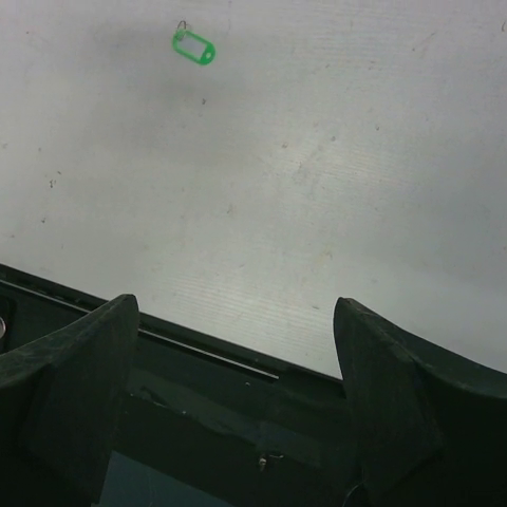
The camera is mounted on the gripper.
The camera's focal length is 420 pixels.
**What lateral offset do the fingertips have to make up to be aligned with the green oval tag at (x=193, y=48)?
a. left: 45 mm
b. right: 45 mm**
a.

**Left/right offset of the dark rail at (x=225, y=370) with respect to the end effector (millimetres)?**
left: 14 mm

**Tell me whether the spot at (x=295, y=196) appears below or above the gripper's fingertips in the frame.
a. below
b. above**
b.

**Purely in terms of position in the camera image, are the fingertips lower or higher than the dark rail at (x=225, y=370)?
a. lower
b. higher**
b.

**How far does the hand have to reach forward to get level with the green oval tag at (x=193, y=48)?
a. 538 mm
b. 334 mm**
b.

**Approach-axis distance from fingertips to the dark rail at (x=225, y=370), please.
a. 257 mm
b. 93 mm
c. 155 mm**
b.

